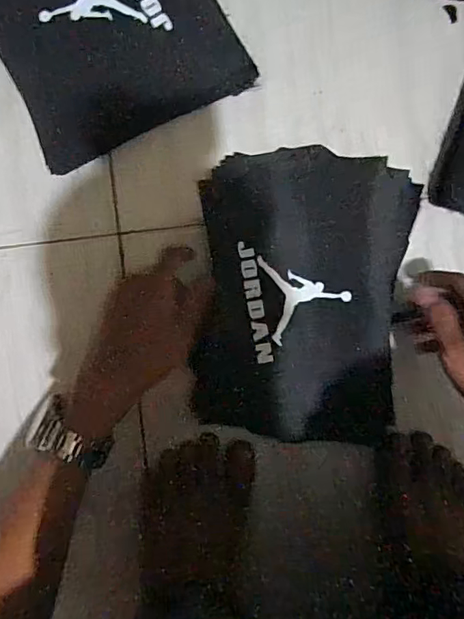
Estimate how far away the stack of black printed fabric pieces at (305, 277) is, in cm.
47.2
